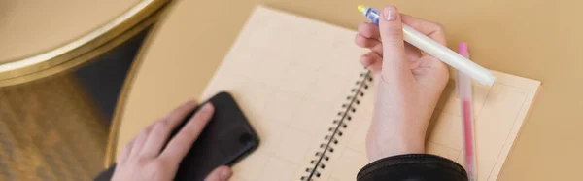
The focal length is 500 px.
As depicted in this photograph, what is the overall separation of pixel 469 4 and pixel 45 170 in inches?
44.6

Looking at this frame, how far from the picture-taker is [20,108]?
48.2 inches

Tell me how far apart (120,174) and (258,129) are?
0.21 m

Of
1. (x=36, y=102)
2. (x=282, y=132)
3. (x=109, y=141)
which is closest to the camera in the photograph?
(x=282, y=132)

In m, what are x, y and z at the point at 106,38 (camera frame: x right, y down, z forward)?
(-0.29, -0.08, 0.79)

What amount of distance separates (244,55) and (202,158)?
6.0 inches

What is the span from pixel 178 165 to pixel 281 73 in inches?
7.1

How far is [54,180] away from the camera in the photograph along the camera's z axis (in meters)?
1.31

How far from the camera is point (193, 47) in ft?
2.42

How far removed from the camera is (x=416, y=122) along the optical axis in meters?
0.51

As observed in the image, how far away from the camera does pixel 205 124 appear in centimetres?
67

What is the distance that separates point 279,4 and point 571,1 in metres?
0.36

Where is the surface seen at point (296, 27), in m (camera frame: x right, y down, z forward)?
(0.01, -0.09, 0.69)

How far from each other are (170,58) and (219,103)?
125 millimetres

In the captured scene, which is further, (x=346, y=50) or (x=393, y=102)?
(x=346, y=50)

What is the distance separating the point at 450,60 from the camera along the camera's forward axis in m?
0.51

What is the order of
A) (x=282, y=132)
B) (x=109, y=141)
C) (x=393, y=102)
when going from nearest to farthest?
(x=393, y=102)
(x=282, y=132)
(x=109, y=141)

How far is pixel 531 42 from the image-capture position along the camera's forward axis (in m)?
0.55

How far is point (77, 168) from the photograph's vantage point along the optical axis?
4.25ft

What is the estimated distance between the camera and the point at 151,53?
2.50ft

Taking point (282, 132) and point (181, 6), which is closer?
point (282, 132)

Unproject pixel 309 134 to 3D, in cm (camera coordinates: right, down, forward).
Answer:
(2, 5, 60)

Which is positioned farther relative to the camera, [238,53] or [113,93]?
[113,93]
